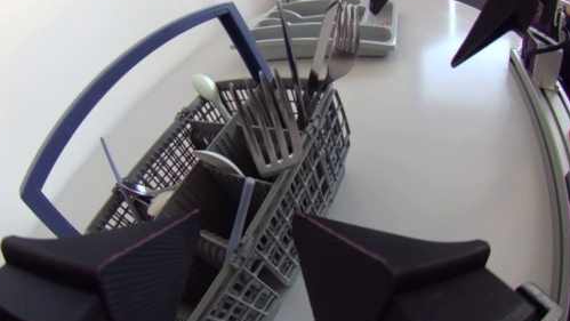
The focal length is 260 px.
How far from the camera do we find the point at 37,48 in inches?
13.88

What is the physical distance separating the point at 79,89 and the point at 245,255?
64.3 cm

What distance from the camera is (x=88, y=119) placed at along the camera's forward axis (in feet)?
1.72

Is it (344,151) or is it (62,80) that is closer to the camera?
(344,151)

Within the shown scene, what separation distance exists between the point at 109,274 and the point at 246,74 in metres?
0.54

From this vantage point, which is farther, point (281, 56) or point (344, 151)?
point (281, 56)

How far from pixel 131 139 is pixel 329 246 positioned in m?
0.56

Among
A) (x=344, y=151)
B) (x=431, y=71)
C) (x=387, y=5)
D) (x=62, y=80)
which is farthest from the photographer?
(x=387, y=5)

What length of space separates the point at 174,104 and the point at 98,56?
27.4 cm

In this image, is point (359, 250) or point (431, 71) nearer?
point (359, 250)

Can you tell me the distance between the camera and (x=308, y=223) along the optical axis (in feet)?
0.31

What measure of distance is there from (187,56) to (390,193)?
2.571 feet

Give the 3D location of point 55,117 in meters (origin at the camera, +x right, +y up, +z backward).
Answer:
(-0.550, 0.102, -0.438)

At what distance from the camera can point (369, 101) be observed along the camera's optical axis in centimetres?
36.5

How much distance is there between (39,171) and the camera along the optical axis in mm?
88

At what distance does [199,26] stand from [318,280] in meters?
0.94

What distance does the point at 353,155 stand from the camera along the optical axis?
0.31 meters

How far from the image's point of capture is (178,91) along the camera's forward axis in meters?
0.59

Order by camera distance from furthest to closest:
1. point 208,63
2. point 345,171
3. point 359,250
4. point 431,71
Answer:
point 208,63 > point 431,71 > point 345,171 > point 359,250

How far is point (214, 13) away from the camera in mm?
167

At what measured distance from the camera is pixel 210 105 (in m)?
0.29

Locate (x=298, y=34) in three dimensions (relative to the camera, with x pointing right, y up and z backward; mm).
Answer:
(38, 281, -536)

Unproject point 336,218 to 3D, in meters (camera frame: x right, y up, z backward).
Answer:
(0.054, -0.060, -0.260)
